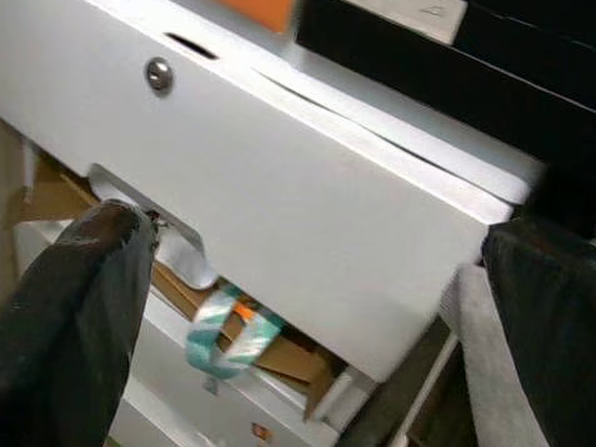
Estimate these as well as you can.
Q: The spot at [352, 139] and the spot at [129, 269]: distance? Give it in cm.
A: 19.0 centimeters
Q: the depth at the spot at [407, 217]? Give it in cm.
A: 25.8 centimeters
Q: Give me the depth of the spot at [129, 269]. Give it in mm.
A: 82 millimeters
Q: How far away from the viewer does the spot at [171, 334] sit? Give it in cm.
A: 46.1 centimeters
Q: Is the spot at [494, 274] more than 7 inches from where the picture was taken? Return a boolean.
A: false
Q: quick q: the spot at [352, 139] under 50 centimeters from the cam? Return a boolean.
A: true
